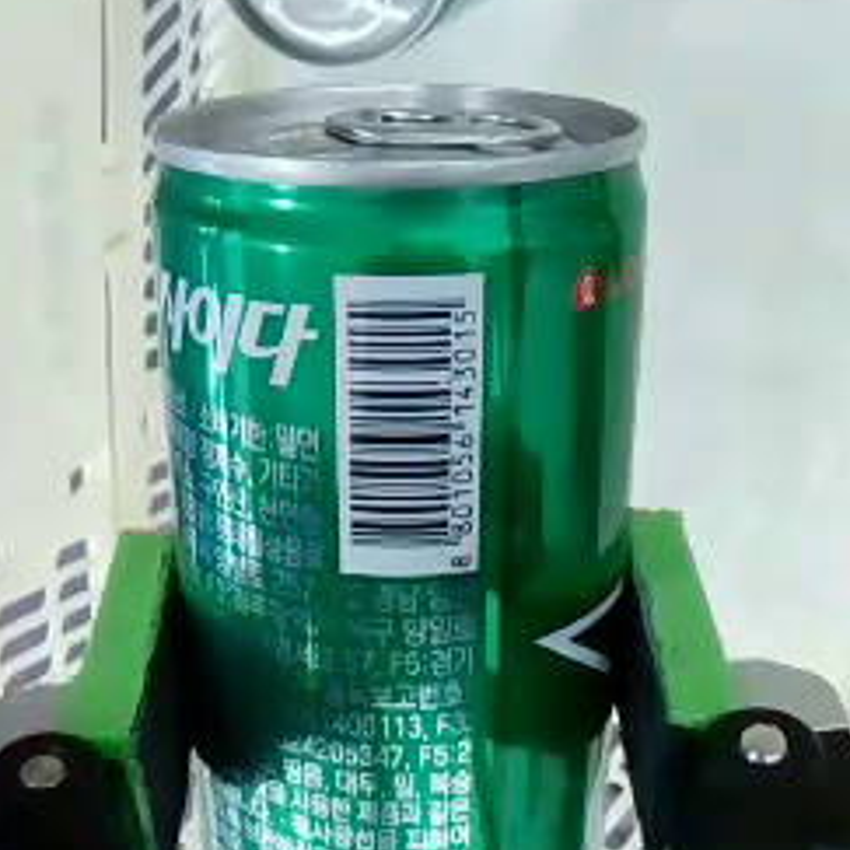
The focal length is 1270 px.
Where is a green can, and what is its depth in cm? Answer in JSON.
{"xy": [397, 264], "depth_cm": 11.0}
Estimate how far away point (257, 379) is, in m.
0.12
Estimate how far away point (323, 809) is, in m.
0.12
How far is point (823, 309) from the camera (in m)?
0.37
